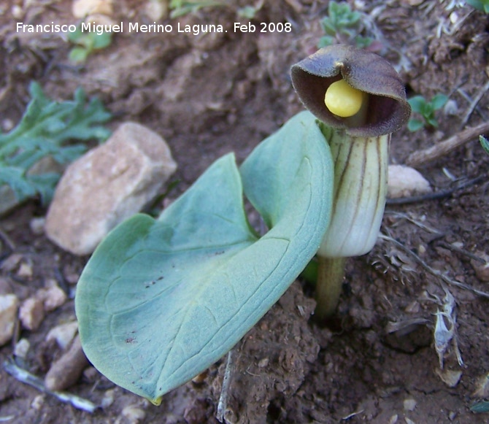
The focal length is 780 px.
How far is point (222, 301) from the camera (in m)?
0.121
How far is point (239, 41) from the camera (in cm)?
20.6
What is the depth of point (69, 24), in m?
0.218
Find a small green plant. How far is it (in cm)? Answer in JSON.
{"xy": [87, 43], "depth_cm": 21.3}
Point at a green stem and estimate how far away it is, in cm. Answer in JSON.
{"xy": [328, 285], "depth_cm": 14.6}
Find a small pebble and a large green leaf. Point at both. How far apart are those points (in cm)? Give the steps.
Small pebble: pixel (66, 368), depth ≈ 15.3 cm
Large green leaf: pixel (205, 263), depth ≈ 14.0 cm
Difference across the image ≈ 3.5 cm
Depth difference = 15.3 - 14.0 = 1.3 cm
Straight-line distance = √(difference across the image² + depth difference²) = √(3.5² + 1.3²) = 3.7 cm
